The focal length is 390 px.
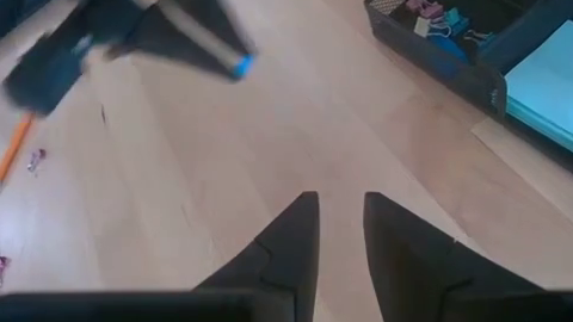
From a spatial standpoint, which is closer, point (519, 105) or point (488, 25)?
point (519, 105)

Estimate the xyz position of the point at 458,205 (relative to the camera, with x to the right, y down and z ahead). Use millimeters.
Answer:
(103, 27, 225)

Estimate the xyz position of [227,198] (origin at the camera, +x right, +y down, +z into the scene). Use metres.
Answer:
(-0.044, 0.028, 0.294)

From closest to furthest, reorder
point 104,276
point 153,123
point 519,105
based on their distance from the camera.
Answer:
point 519,105 < point 104,276 < point 153,123

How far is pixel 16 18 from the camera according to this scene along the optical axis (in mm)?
567

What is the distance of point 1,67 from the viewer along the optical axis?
1.758 ft

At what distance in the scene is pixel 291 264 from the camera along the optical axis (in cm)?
6.5

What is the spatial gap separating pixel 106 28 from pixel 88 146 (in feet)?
0.732

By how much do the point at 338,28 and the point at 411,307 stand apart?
0.950 ft

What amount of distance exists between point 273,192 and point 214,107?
0.107m

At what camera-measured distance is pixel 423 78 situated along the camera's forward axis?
0.890 ft

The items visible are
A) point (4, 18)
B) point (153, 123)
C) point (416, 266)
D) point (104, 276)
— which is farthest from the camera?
point (4, 18)

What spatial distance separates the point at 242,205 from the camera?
286mm

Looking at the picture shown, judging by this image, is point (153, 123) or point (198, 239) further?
point (153, 123)

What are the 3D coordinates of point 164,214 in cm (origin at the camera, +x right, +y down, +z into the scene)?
(-9.6, 4.2, 31.3)

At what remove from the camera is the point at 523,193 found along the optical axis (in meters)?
0.213

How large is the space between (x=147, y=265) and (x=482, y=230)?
234mm

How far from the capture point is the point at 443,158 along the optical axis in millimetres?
241

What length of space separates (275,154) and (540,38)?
0.195 metres

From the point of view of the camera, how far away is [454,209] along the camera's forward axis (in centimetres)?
22.5

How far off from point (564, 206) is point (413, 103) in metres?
0.111

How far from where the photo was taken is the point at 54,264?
33.9cm
